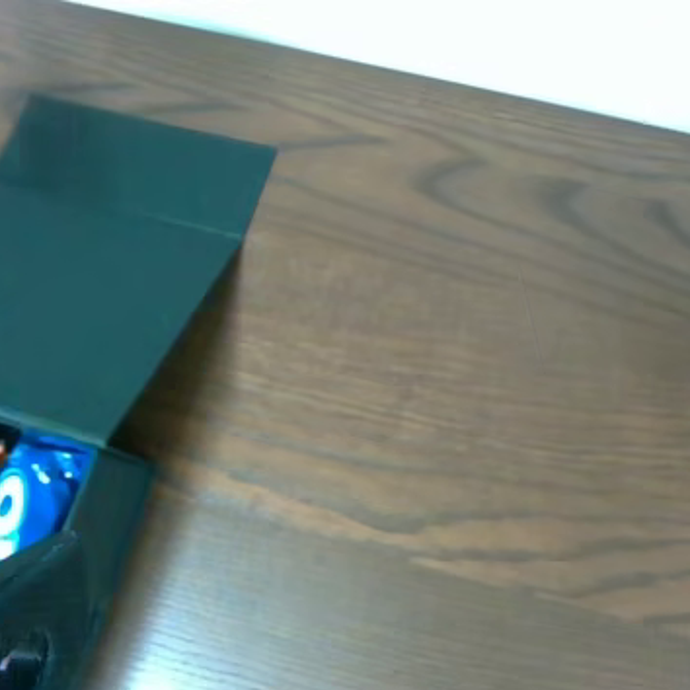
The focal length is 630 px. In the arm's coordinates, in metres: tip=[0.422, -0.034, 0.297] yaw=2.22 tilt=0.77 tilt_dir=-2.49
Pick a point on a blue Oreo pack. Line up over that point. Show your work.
Blue Oreo pack: pixel (49, 464)
Where the gripper would land: (387, 573)
Error right in the picture ≈ -0.178 m
Error up in the picture ≈ 0.051 m
Picture right, in the arm's axes = (cos(yaw), sin(yaw)) = (cos(2.22), sin(2.22)) = (-0.605, 0.797)
Picture up, in the arm's axes = (-sin(yaw), cos(yaw)) = (-0.797, -0.605)
Move = error right × picture right + error up × picture up = -0.178 × (-0.605, 0.797) + 0.051 × (-0.797, -0.605) = (0.067, -0.173) m
Target = tip + move = (0.422, -0.034) + (0.067, -0.173) = (0.489, -0.207) m
Distance to move = √(0.067² + (-0.173)²) = 0.186 m
Lined up before moving (within 0.02 m)? 0.186 ≥ 0.02, so no
